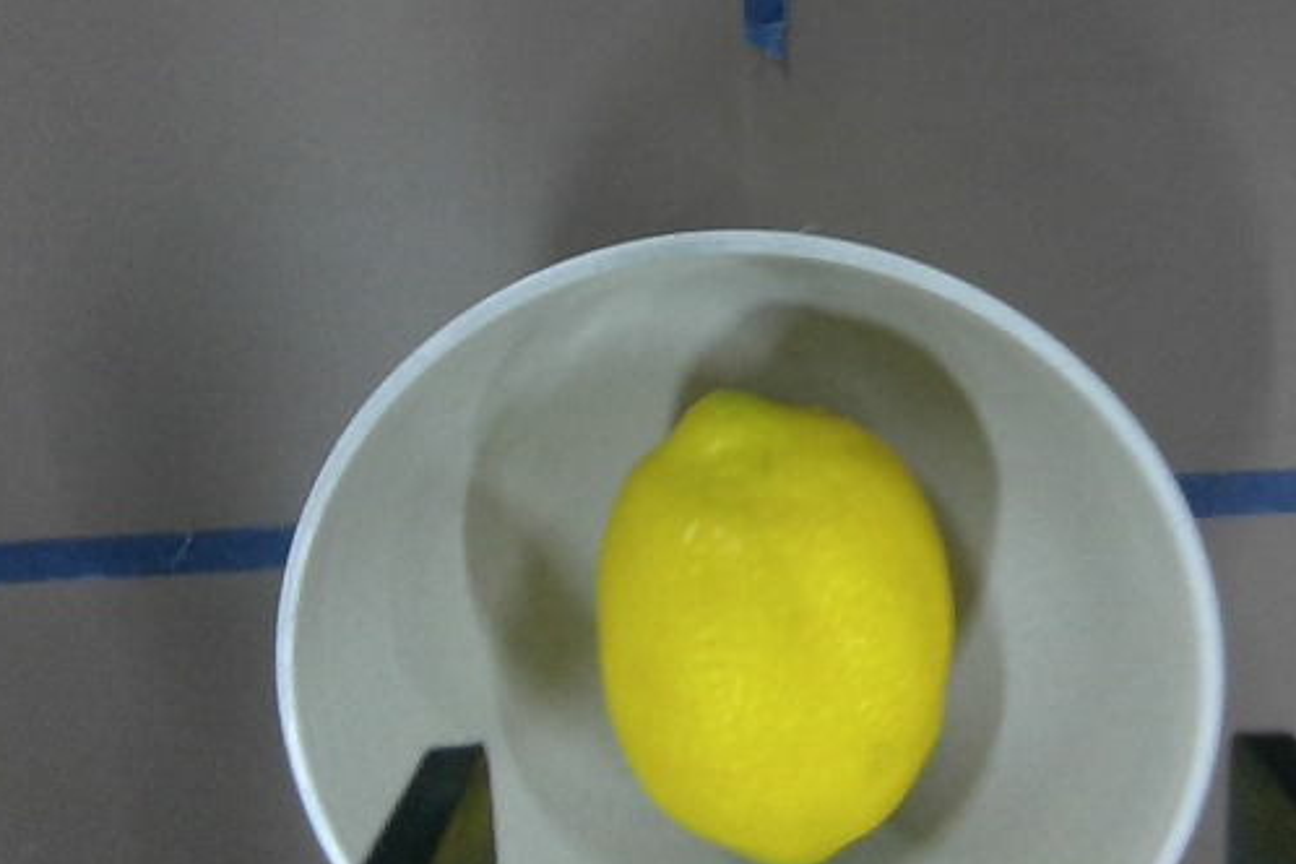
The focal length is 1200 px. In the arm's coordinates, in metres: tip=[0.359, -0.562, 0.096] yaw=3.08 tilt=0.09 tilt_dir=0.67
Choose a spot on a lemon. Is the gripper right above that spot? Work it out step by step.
Lemon: pixel (771, 589)
Where the gripper would land: (852, 632)
Gap right in the picture ~ -0.014 m
Gap up in the picture ~ 0.007 m
Picture right, in the arm's axes = (cos(yaw), sin(yaw)) = (cos(3.08), sin(3.08)) = (-0.998, 0.062)
Picture up, in the arm's axes = (-sin(yaw), cos(yaw)) = (-0.062, -0.998)
Move = gap right * picture right + gap up * picture up = -0.014 * (-0.998, 0.062) + 0.007 * (-0.062, -0.998) = (0.014, -0.008) m
Goal = tip + move = (0.359, -0.562) + (0.014, -0.008) = (0.373, -0.570) m
Length of the move = sqrt(0.014**2 + (-0.008)**2) = 0.016 m
Lined up (within 0.02 m)? 0.016 < 0.02, so yes
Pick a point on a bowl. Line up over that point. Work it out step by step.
Bowl: pixel (435, 615)
Where the gripper would land: (852, 632)
Gap right in the picture ~ -0.080 m
Gap up in the picture ~ -0.006 m
Picture right, in the arm's axes = (cos(yaw), sin(yaw)) = (cos(3.08), sin(3.08)) = (-0.998, 0.062)
Picture up, in the arm's axes = (-sin(yaw), cos(yaw)) = (-0.062, -0.998)
Move = gap right * picture right + gap up * picture up = -0.080 * (-0.998, 0.062) + (-0.006) * (-0.062, -0.998) = (0.080, 0.001) m
Goal = tip + move = (0.359, -0.562) + (0.080, 0.001) = (0.439, -0.561) m
Length of the move = sqrt(0.080**2 + 0.001**2) = 0.080 m
Lined up before moving (within 0.02 m)? 0.080 >= 0.02, so no
